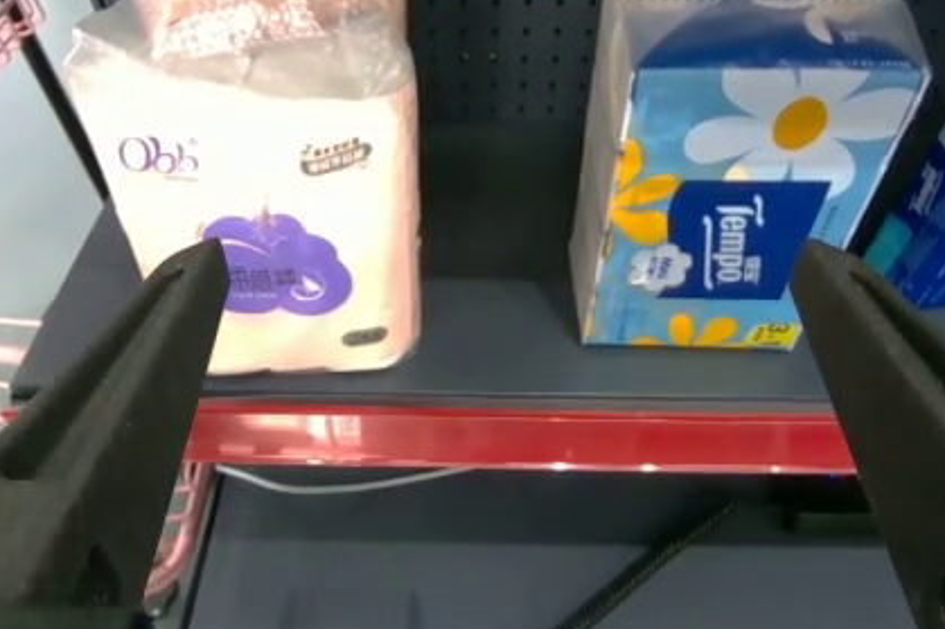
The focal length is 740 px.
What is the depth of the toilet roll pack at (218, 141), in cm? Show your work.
Actual span ≈ 14.7 cm
Edges: (99, 153), (413, 124)
Span in the image = √((413 − 99)² + (153 − 124)²) = 315 px
Depth = focal length × actual span / span in the image = 740 × 14.7 / 315 = 34.5 cm
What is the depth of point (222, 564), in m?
0.765
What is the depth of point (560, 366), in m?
0.442
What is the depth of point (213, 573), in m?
0.760
